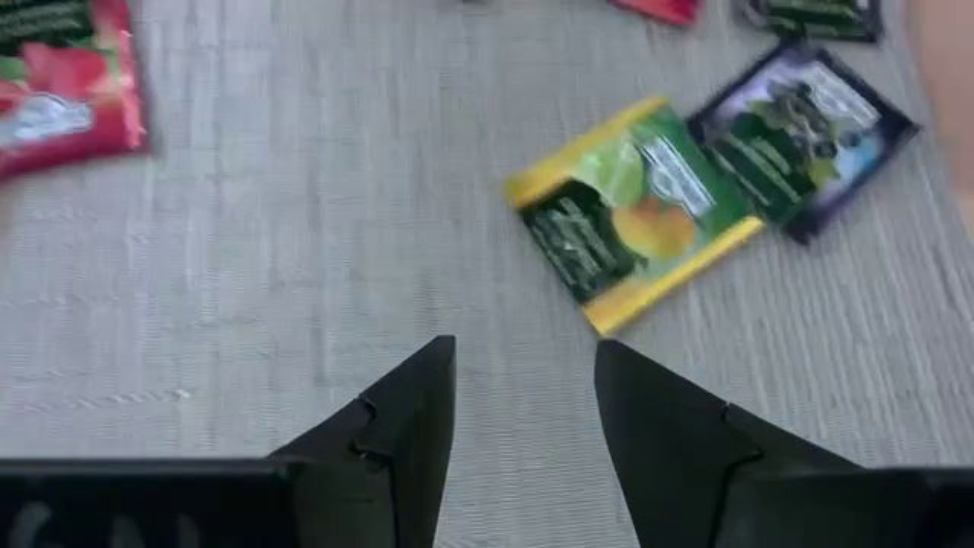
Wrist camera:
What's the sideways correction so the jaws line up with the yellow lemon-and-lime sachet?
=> 4.2 cm to the right
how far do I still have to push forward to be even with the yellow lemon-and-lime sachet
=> about 8.2 cm
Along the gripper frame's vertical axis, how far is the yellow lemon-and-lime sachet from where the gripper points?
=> 1.7 cm up
